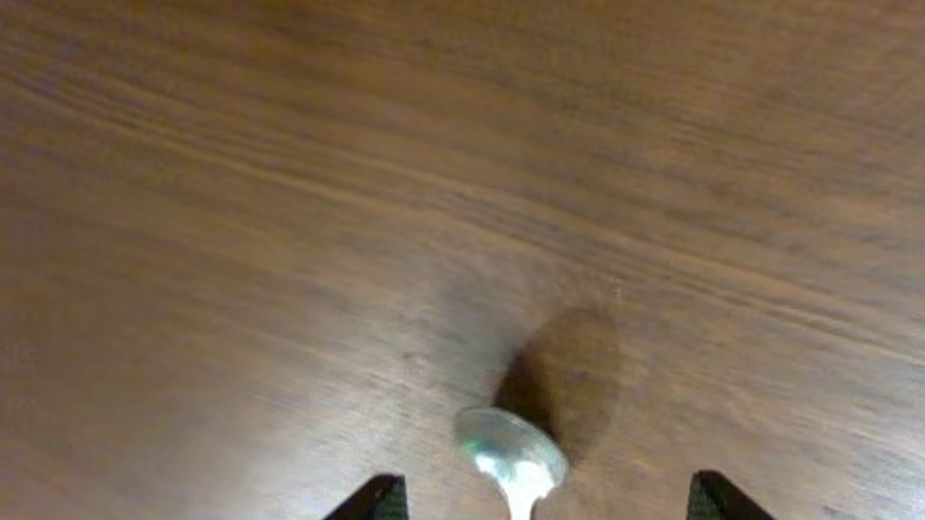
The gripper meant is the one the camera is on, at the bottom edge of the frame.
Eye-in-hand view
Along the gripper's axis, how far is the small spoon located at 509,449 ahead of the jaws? 4.2 centimeters
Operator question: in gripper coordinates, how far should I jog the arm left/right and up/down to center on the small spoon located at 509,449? Left 0.9 centimeters; down 2.5 centimeters
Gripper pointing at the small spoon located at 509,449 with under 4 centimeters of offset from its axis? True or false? True
